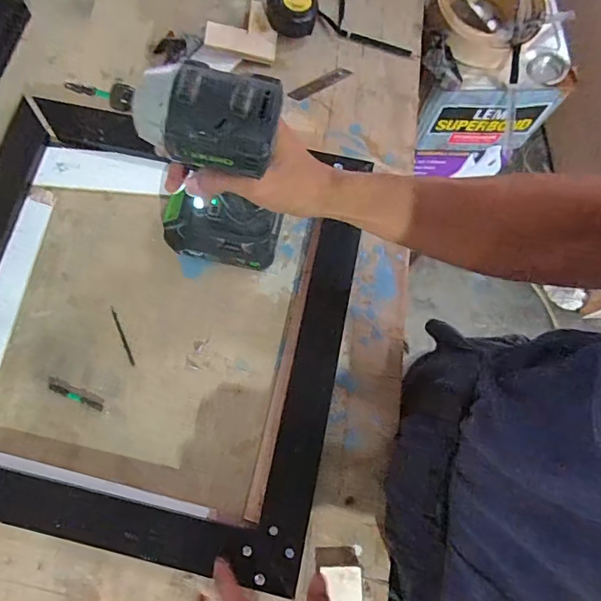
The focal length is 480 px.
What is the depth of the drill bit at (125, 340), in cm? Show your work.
Opposite edges: (111, 307), (134, 367)
Actual span ~ 6.9 cm
Span in pixels = sqrt((134 - 111)**2 + (367 - 307)**2) = 64 px
Depth = focal length * actual span / span in pixels = 480 * 6.9 / 64 = 51.8 cm
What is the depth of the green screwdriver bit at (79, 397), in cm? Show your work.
Opposite edges: (48, 383), (104, 407)
Actual span ~ 6.2 cm
Span in pixels = sqrt((104 - 48)**2 + (407 - 383)**2) = 61 px
Depth = focal length * actual span / span in pixels = 480 * 6.2 / 61 = 48.8 cm
